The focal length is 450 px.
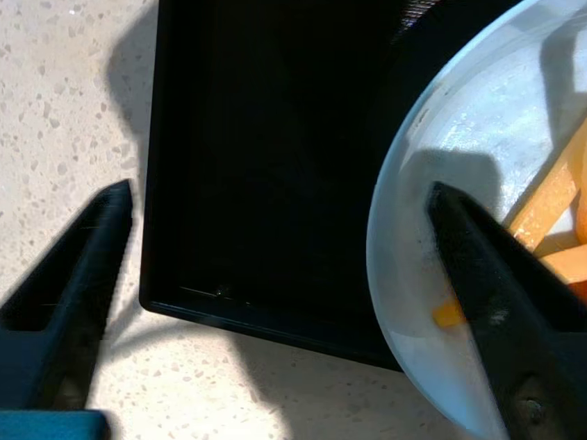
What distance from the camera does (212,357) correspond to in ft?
0.650

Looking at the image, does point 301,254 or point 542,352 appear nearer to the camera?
point 542,352

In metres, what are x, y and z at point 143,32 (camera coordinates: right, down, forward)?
(-0.055, -0.069, 0.160)

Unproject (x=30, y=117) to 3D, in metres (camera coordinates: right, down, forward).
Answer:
(-0.108, -0.042, 0.174)

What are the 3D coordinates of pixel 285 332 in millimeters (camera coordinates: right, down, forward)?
(-4, 41, 168)

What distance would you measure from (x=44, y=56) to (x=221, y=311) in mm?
121

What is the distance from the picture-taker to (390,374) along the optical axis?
191mm

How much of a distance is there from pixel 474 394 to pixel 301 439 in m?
0.099

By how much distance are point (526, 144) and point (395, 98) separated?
41 millimetres

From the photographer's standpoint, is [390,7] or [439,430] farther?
[439,430]

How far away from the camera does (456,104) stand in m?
0.141

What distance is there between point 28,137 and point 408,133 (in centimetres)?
15.1

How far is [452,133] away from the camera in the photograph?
0.474ft

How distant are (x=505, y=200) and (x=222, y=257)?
0.099 metres

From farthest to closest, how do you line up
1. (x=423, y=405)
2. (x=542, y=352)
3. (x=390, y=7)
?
1. (x=423, y=405)
2. (x=390, y=7)
3. (x=542, y=352)

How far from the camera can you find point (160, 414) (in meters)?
0.211

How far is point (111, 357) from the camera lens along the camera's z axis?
0.205 metres

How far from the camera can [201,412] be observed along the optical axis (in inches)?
8.17

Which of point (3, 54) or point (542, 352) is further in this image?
point (3, 54)

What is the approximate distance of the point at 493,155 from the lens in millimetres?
146

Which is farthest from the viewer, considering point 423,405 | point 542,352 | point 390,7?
point 423,405

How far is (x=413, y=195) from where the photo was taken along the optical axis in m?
0.149

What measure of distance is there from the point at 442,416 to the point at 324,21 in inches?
6.32
